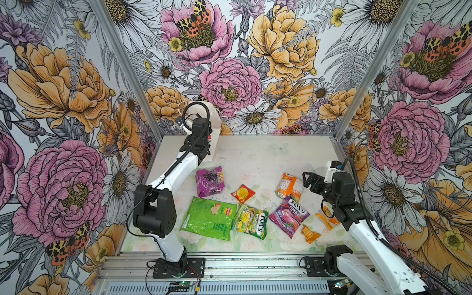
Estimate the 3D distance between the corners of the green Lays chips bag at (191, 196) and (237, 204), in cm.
23.2
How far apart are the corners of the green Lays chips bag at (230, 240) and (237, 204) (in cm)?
17.1
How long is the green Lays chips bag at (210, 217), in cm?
22.5
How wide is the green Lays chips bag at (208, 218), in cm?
16.0
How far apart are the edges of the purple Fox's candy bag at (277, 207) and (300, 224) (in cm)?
12.3
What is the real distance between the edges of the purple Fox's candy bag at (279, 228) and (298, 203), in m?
0.15
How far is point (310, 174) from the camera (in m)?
0.73
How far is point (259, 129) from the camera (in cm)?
123.8
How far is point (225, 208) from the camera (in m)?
0.90
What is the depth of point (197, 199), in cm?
92.0
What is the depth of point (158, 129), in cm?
119.7
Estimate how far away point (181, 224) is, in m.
0.85
